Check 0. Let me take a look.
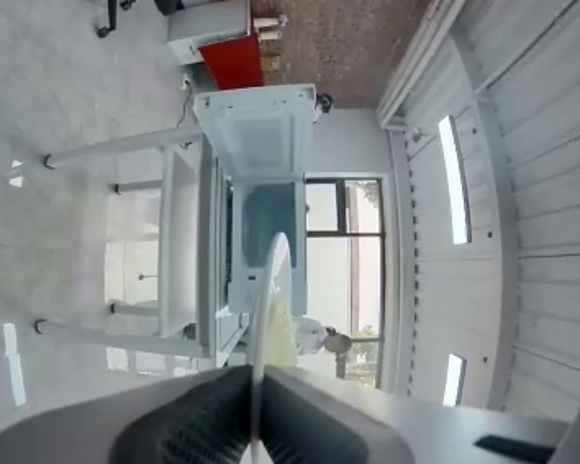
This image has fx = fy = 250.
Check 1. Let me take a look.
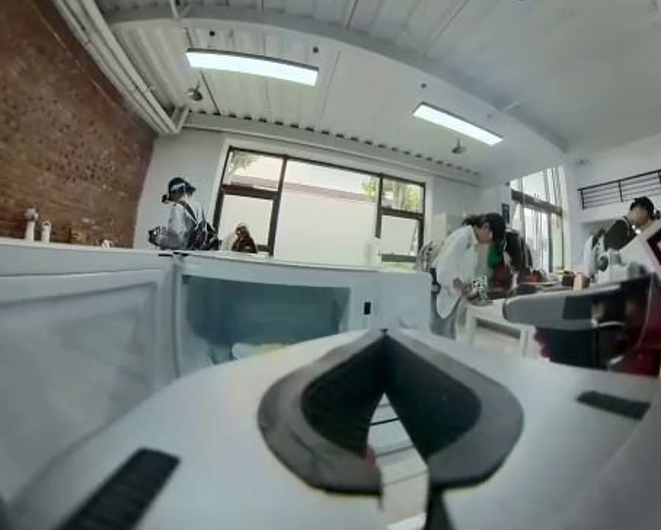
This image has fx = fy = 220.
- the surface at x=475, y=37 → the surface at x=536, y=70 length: 0.72 metres.
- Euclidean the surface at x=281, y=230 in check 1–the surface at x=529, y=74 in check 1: 3.47 metres.
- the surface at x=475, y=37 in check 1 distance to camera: 0.86 metres.
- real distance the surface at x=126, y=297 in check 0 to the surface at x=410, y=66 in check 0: 3.39 metres.
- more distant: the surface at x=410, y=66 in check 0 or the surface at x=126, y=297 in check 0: The surface at x=410, y=66 in check 0.
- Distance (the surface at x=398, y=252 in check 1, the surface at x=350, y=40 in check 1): 2.93 metres.
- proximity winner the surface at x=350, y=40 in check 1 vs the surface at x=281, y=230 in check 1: The surface at x=350, y=40 in check 1.
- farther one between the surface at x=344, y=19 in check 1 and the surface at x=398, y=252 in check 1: The surface at x=398, y=252 in check 1.
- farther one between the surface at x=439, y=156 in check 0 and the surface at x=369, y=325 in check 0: The surface at x=369, y=325 in check 0.
